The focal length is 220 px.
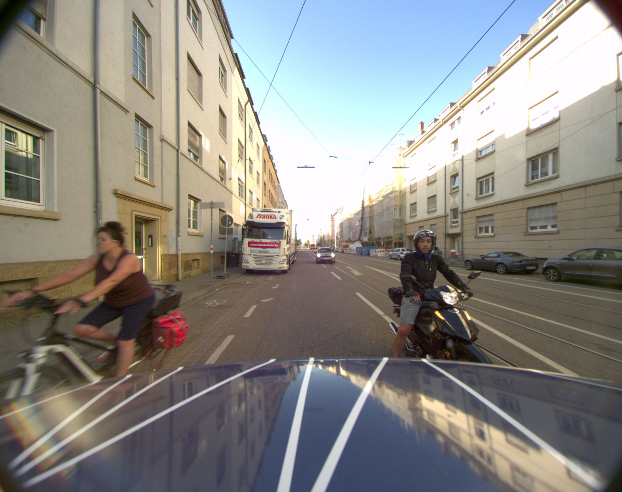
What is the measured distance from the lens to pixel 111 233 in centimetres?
602

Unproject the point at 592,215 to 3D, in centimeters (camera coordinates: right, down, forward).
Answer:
(1426, -168, 1110)

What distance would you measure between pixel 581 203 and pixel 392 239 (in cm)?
2025

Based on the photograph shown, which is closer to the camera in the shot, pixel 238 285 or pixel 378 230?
pixel 238 285

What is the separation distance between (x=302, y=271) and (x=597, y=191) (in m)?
16.0

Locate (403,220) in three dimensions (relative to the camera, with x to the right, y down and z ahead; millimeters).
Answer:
(13201, -3970, 31654)

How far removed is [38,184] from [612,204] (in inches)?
818

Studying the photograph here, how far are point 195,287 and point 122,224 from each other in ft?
10.4

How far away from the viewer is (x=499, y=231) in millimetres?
16384

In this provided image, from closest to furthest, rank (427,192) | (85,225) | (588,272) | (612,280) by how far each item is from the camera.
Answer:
(85,225) → (612,280) → (588,272) → (427,192)

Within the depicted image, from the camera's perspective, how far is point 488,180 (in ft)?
65.0

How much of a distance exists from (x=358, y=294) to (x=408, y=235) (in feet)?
85.5

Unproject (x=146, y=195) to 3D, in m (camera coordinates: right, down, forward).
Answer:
(-5.66, -1.79, 7.45)

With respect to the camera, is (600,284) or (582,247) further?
(582,247)

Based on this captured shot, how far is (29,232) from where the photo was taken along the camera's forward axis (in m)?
4.23

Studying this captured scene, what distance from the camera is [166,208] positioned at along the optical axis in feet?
27.5

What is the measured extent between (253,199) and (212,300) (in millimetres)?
18458

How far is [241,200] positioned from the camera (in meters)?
18.5

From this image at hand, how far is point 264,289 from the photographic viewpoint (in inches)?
345

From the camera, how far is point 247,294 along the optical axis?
7.64 metres

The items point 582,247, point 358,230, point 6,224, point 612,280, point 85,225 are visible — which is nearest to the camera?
point 6,224

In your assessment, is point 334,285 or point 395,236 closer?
point 334,285

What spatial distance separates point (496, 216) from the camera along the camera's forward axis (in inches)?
654
